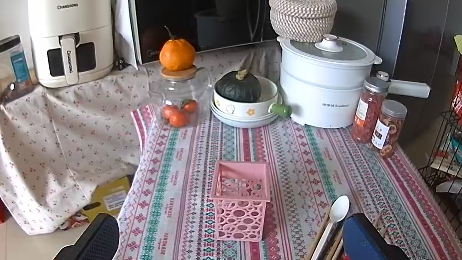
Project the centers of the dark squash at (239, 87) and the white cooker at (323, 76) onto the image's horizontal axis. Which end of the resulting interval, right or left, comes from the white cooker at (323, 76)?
right
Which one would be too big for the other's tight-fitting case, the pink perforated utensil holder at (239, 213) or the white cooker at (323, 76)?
the white cooker
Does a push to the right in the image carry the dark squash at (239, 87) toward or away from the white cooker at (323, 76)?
toward
